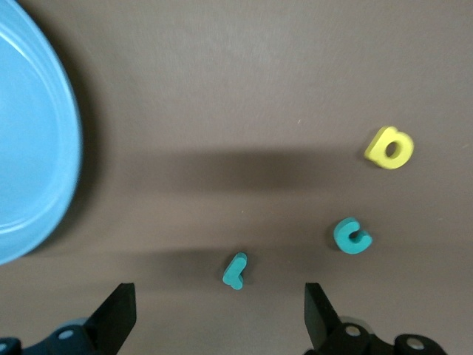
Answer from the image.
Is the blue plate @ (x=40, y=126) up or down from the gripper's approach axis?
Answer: Up.
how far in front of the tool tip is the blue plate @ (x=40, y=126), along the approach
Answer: 3.6 cm.
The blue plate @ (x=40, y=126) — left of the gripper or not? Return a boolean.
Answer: True
